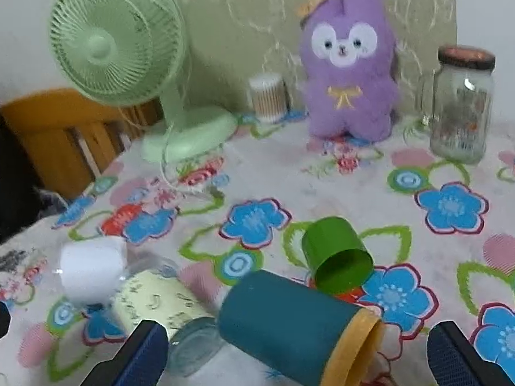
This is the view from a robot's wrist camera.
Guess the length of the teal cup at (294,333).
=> around 0.115 metres
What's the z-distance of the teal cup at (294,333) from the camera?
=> around 0.221 metres
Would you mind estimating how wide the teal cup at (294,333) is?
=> around 0.063 metres
